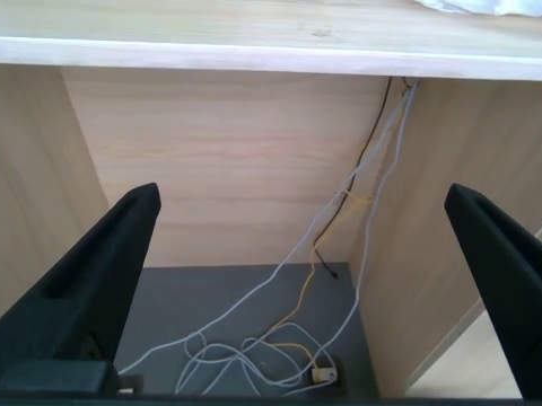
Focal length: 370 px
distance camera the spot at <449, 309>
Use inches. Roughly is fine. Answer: Approximately 27 inches.
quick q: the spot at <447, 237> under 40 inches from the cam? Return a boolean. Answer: true
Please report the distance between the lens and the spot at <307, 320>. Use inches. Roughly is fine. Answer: 45 inches, roughly.
